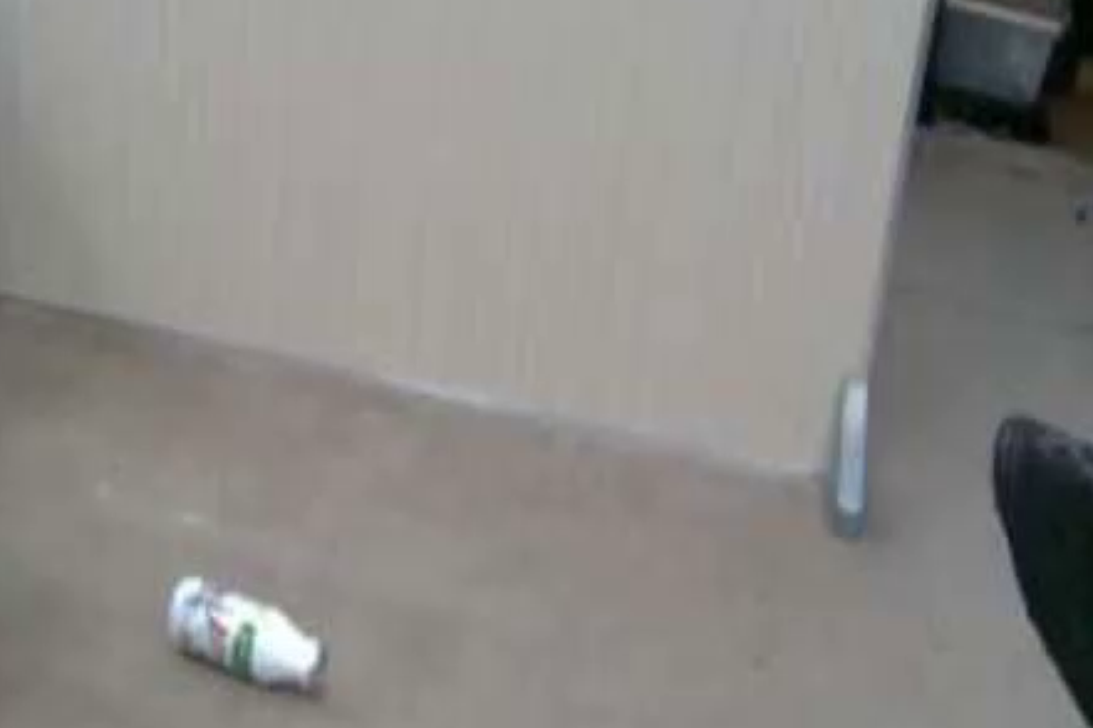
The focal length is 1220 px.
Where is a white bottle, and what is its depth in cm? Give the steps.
Pixel: (221, 630)
Edges: (169, 607), (323, 669)
Size in pixels = √((323 − 169)² + (669 − 607)²) = 166 px
True size ≈ 14.3 cm
Depth = focal length × true size / size in pixels = 1220 × 14.3 / 166 = 105.1 cm
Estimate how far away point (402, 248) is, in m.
1.593
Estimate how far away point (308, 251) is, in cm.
162.0
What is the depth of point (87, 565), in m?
1.179
